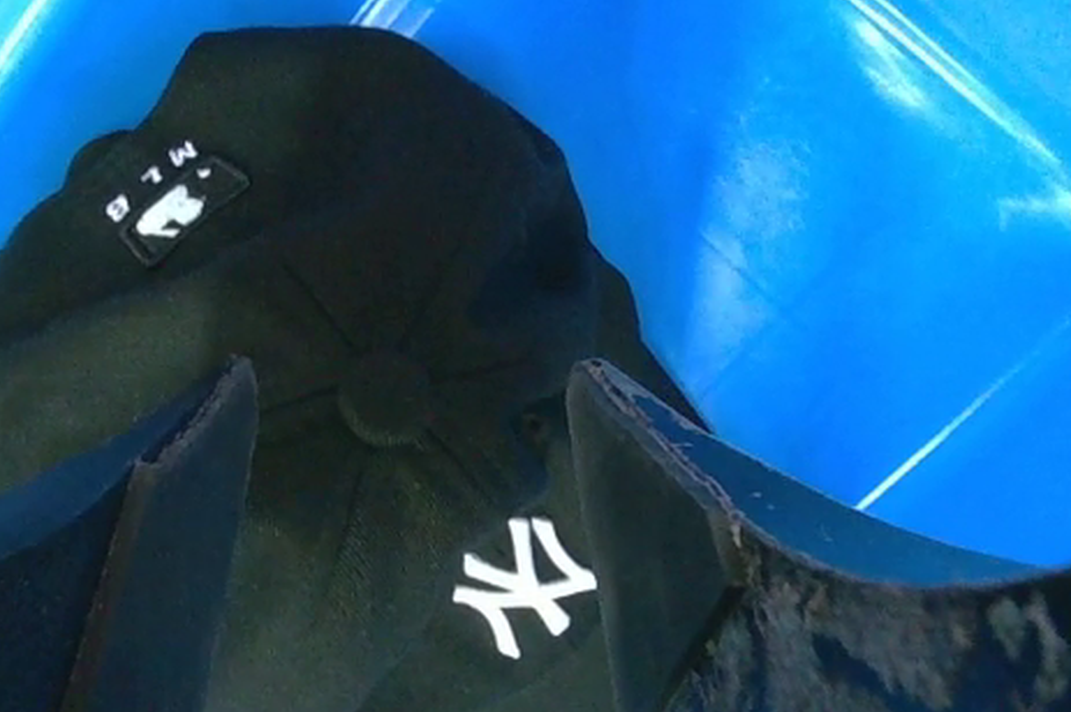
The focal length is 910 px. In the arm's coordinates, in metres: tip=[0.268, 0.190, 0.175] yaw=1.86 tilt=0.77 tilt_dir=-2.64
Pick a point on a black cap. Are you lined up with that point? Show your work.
Black cap: at (331, 213)
Spot straight below the gripper: (422, 359)
Error right in the image ≈ -0.022 m
Error up in the image ≈ 0.024 m
Image right, in the arm's axes = (cos(yaw), sin(yaw)) = (cos(1.86), sin(1.86)) = (-0.285, 0.958)
Image up, in the arm's axes = (-sin(yaw), cos(yaw)) = (-0.958, -0.285)
Move = error right × image right + error up × image up = -0.022 × (-0.285, 0.958) + 0.024 × (-0.958, -0.285) = (-0.017, -0.028) m
Target = tip + move = (0.268, 0.190) + (-0.017, -0.028) = (0.251, 0.162) m
Distance to move = √((-0.017)² + (-0.028)²) = 0.033 m
Lined up (within 0.02 m)? 0.033 ≥ 0.02, so no
